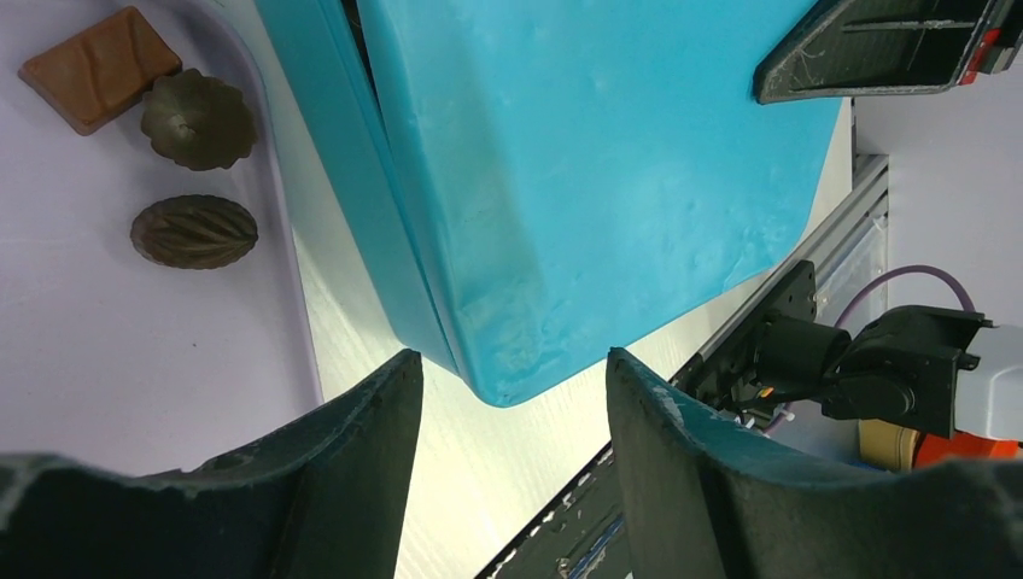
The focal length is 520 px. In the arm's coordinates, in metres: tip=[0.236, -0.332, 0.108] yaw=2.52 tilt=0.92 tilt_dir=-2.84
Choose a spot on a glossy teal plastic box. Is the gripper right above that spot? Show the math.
Glossy teal plastic box: at (573, 181)
Where the gripper would land: (484, 344)
Error right in the picture ≈ 0.025 m
Error up in the picture ≈ 0.049 m
Picture right, in the arm's axes = (cos(yaw), sin(yaw)) = (cos(2.52), sin(2.52)) = (-0.813, 0.582)
Picture up, in the arm's axes = (-sin(yaw), cos(yaw)) = (-0.582, -0.813)
Move = error right * picture right + error up * picture up = 0.025 * (-0.813, 0.582) + 0.049 * (-0.582, -0.813) = (-0.049, -0.025) m
Target = tip + move = (0.236, -0.332) + (-0.049, -0.025) = (0.187, -0.357) m
Distance to move = sqrt((-0.049)^2 + (-0.025)^2) = 0.055 m
Lined up (within 0.02 m)? 0.055 >= 0.02, so no
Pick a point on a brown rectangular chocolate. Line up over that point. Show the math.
Brown rectangular chocolate: at (94, 72)
Where the gripper would land: (484, 344)
Error right in the picture ≈ -0.085 m
Error up in the picture ≈ 0.078 m
Picture right, in the arm's axes = (cos(yaw), sin(yaw)) = (cos(2.52), sin(2.52)) = (-0.813, 0.582)
Picture up, in the arm's axes = (-sin(yaw), cos(yaw)) = (-0.582, -0.813)
Move = error right * picture right + error up * picture up = -0.085 * (-0.813, 0.582) + 0.078 * (-0.582, -0.813) = (0.024, -0.113) m
Target = tip + move = (0.236, -0.332) + (0.024, -0.113) = (0.260, -0.445) m
Distance to move = sqrt(0.024^2 + (-0.113)^2) = 0.116 m
Lined up before the move (within 0.02 m)? 0.116 >= 0.02, so no
